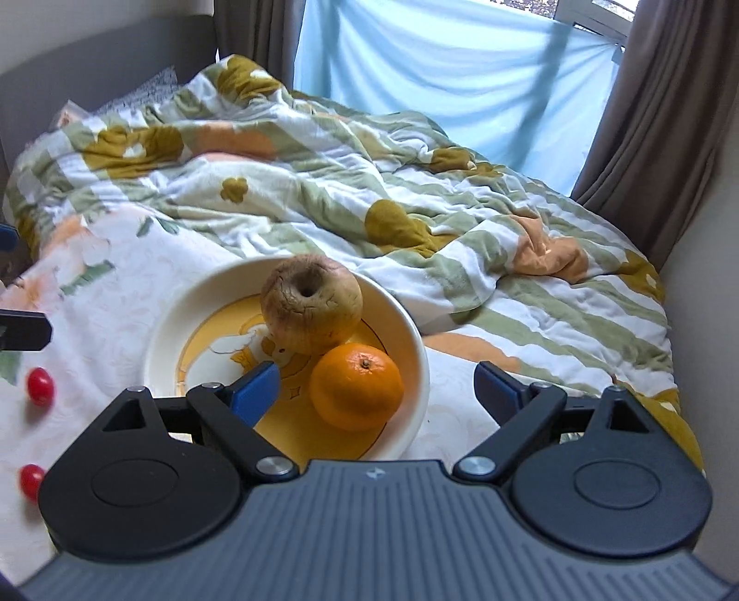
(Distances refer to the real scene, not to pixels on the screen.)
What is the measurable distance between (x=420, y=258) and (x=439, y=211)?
10.80 inches

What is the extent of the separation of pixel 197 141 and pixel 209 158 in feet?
0.374

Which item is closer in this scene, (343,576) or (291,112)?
(343,576)

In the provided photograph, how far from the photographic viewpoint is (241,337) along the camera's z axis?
25.2 cm

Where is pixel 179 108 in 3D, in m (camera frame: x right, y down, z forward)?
(-0.614, -0.558, 0.855)

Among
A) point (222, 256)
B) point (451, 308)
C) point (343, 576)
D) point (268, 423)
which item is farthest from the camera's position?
point (451, 308)

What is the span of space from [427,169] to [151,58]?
47.42 inches

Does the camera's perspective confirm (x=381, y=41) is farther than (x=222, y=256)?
Yes

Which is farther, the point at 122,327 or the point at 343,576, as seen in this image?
the point at 122,327

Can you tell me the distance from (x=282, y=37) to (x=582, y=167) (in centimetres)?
133.1

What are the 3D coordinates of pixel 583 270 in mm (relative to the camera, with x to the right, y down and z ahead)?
(485, -36, 694)

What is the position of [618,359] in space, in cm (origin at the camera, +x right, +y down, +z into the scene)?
(47.7, 14.4, 53.7)

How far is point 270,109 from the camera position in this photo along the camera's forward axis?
31.72 inches

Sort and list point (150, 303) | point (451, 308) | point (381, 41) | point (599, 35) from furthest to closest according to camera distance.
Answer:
point (381, 41), point (599, 35), point (451, 308), point (150, 303)

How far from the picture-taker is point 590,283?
683mm

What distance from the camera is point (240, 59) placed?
91.5 cm

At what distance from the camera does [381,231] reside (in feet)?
2.110

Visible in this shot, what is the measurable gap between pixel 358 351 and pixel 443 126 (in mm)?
1303

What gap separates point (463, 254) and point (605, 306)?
0.367 metres

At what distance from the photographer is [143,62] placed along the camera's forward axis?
92.0 cm

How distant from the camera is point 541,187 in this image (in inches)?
39.36

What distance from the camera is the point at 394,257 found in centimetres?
57.2

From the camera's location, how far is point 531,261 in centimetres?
67.4
